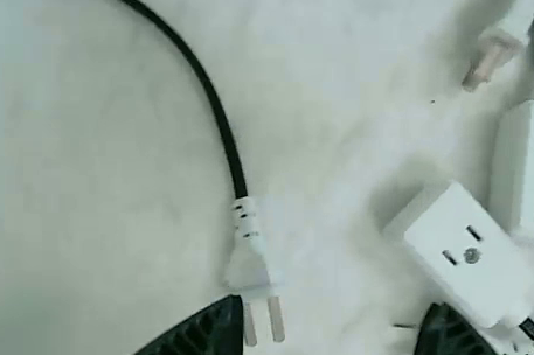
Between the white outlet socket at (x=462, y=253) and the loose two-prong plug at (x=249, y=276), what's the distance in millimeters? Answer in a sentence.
Going straight from the white outlet socket at (x=462, y=253) to the loose two-prong plug at (x=249, y=276) covers 75 millimetres.
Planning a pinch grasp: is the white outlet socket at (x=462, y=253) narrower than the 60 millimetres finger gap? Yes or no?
yes
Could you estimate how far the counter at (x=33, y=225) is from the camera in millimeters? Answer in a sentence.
In camera coordinates, the counter at (x=33, y=225) has a depth of 190 millimetres.
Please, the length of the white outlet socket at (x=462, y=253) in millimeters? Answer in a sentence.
Measured end to end, the white outlet socket at (x=462, y=253) is approximately 58 millimetres.
